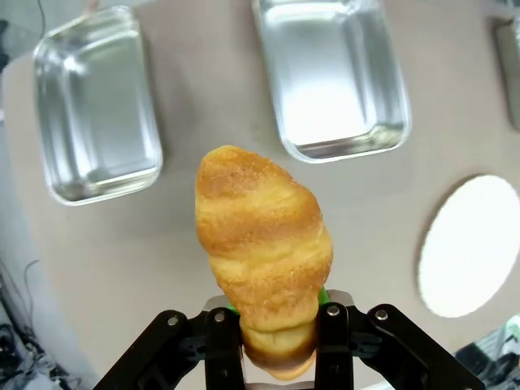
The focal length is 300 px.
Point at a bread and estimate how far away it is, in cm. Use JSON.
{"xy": [264, 237], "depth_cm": 9.7}
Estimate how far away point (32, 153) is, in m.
0.287
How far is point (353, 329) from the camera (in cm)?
9.9
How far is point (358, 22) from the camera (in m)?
0.274
